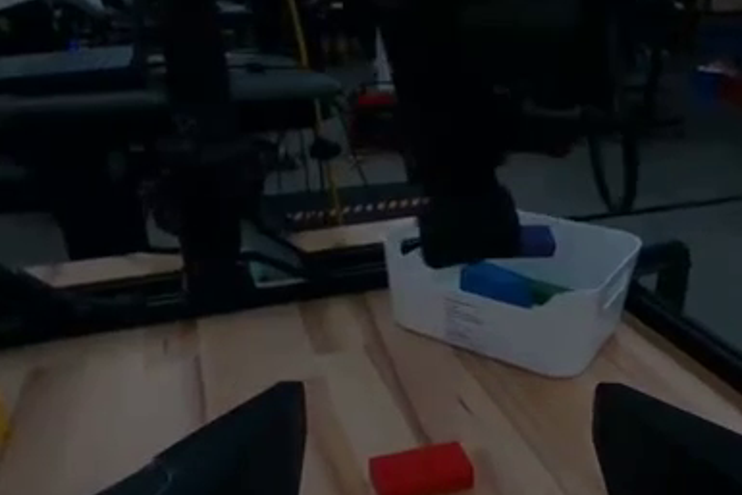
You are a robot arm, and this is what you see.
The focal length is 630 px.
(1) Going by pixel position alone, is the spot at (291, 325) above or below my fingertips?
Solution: The spot at (291, 325) appears above the fingertips in the picture.
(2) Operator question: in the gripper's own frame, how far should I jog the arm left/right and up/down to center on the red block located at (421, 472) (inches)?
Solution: The gripper should go 0.2 in right and 7.0 in down.
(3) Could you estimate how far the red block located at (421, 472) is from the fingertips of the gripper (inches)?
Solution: Distance is 11.3 in.
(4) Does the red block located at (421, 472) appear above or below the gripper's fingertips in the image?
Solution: The red block located at (421, 472) appears below the gripper's fingertips in the image.
